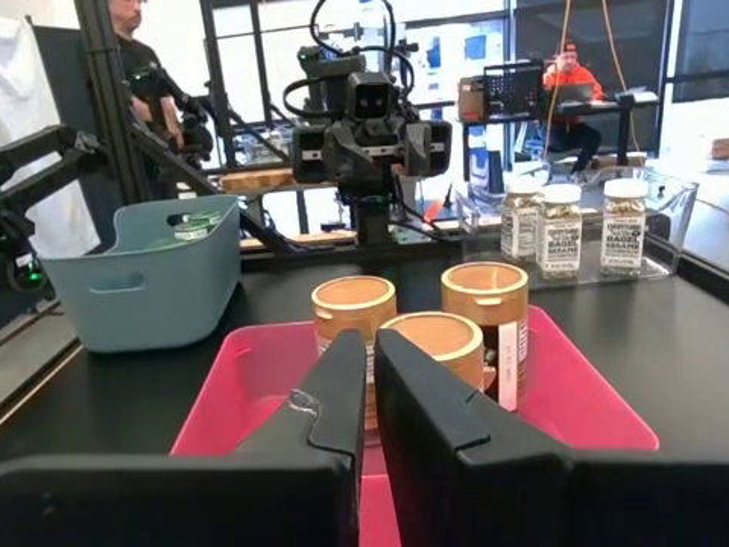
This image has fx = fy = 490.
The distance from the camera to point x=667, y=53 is 407.1 centimeters.
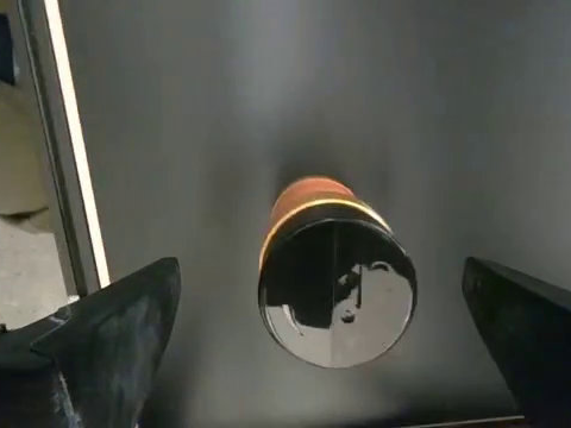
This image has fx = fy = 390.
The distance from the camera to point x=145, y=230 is 23.1 centimeters.
